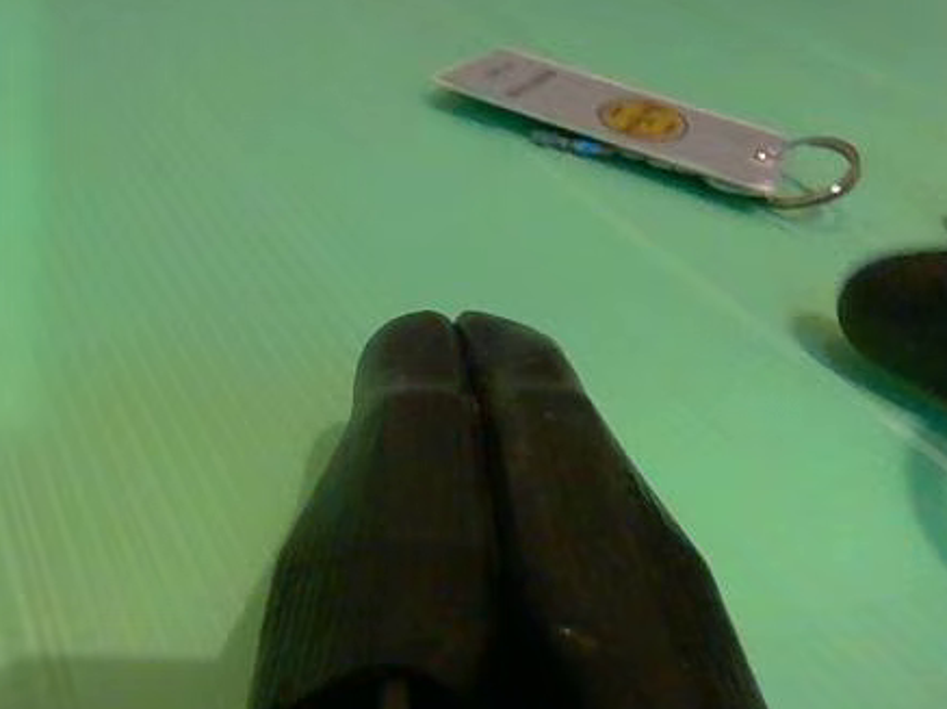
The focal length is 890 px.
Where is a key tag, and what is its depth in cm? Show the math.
Position in the image: (588, 113)
Edge pixels: (440, 73), (854, 185)
Size in pixels = √((854 − 440)² + (185 − 73)²) = 429 px
Physical size ≈ 10.6 cm
Distance from the camera = focal length × physical size / size in pixels = 890 × 10.6 / 429 = 22.0 cm
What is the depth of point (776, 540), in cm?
12.6
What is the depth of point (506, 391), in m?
0.08
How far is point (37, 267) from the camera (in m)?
0.16
